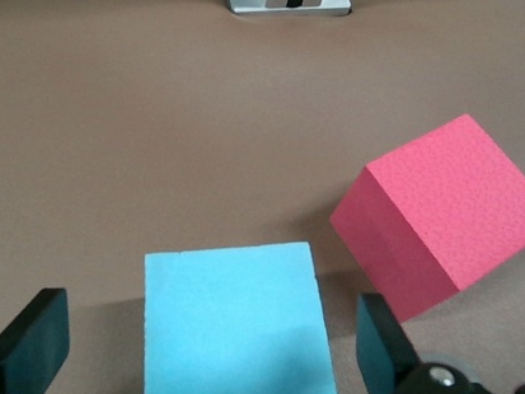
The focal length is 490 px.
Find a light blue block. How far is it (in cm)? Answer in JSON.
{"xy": [235, 336], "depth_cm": 16.3}
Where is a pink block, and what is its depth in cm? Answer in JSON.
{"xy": [441, 209], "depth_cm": 19.7}
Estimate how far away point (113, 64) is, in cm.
28.7
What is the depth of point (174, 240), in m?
0.238
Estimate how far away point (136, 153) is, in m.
0.260
